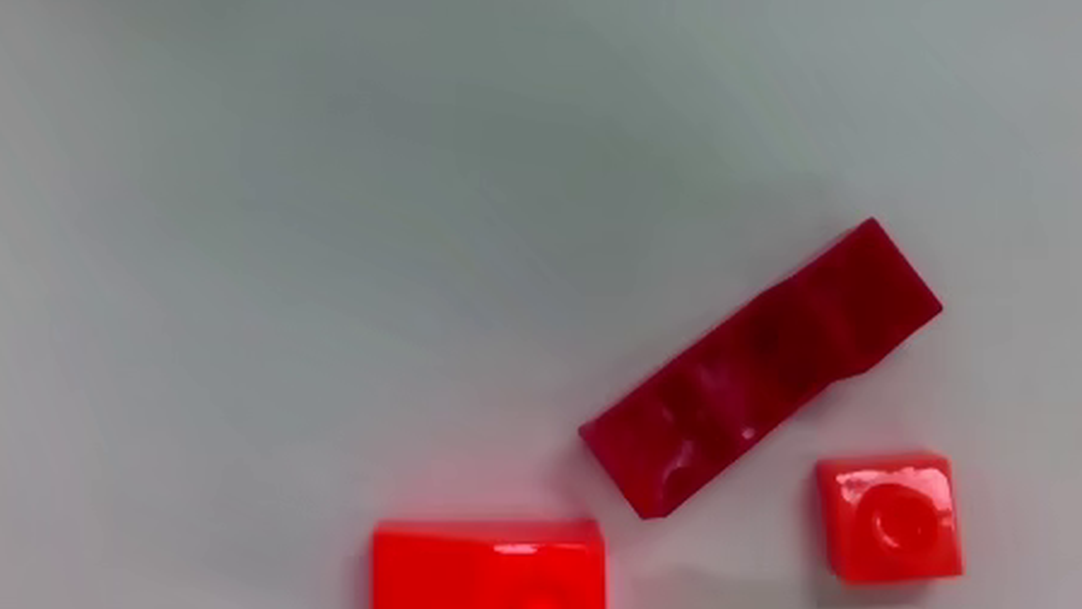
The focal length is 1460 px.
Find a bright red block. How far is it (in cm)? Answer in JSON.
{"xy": [487, 593], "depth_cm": 19.1}
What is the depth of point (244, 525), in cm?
21.1
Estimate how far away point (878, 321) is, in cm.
20.0
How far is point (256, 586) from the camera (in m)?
0.210
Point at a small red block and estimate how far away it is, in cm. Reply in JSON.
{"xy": [890, 516], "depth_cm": 19.8}
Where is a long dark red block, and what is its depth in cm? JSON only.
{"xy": [765, 367], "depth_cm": 20.1}
